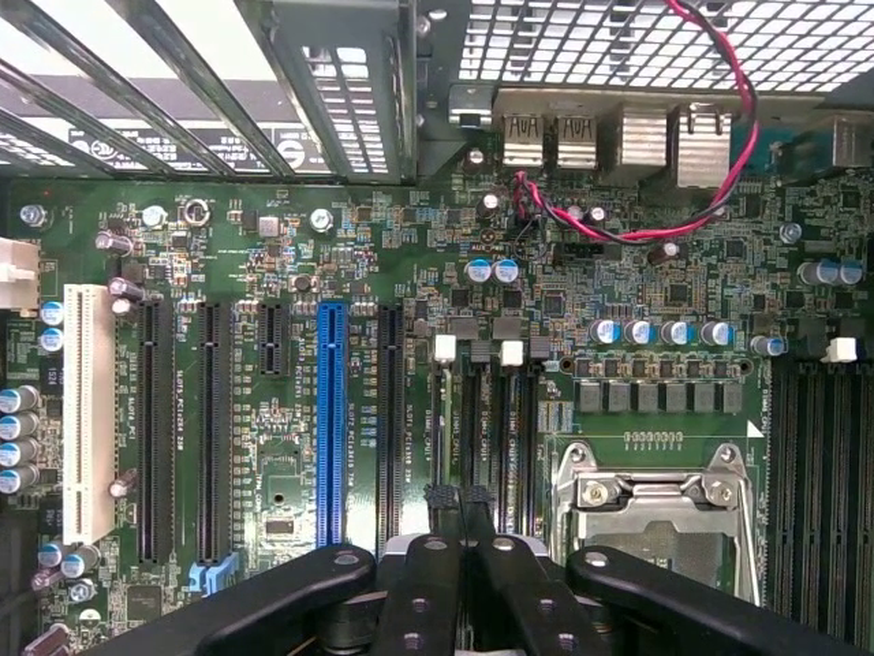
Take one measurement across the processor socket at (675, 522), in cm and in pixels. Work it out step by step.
Physical size ≈ 7.2 cm
Endpoints: (553, 522), (753, 522)
Size in pixels = 753 − 553 = 200 px
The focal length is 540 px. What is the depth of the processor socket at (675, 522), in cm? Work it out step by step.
Depth = focal length × physical size / size in pixels = 540 × 7.2 / 200 = 19.4 cm
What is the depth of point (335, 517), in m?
0.187
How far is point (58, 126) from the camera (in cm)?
14.2
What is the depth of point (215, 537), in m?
0.184
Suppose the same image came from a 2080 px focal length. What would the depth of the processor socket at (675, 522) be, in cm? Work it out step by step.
Depth = focal length × physical size / size in pixels = 2080 × 7.2 / 200 = 74.9 cm
